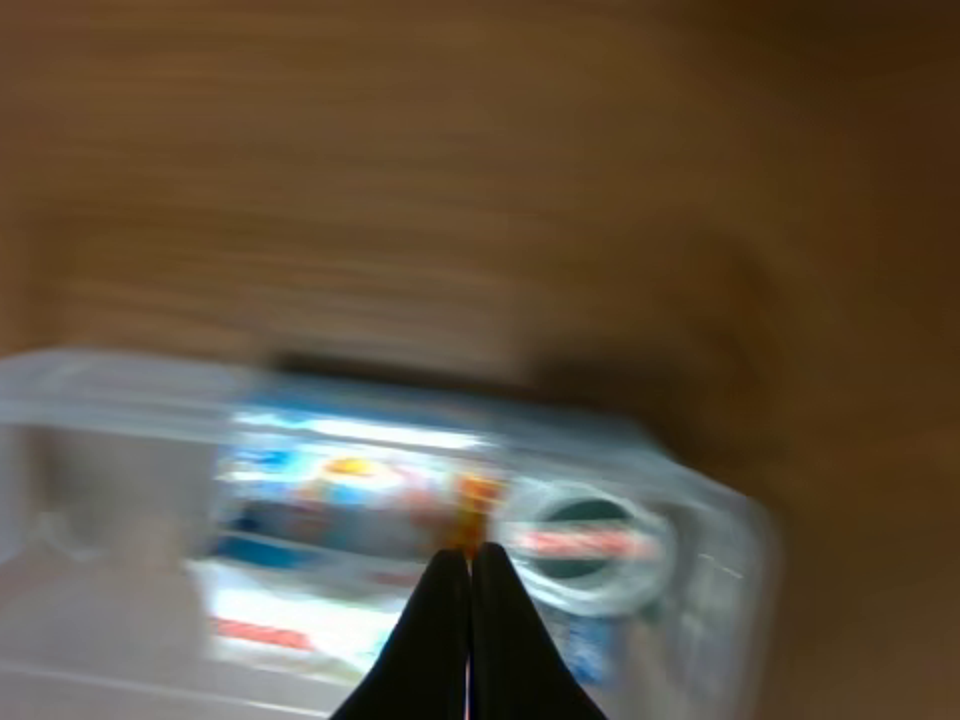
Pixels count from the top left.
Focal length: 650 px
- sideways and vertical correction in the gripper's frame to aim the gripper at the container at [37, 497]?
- 218 millimetres left and 127 millimetres down
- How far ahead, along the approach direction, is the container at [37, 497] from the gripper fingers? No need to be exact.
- 191 millimetres
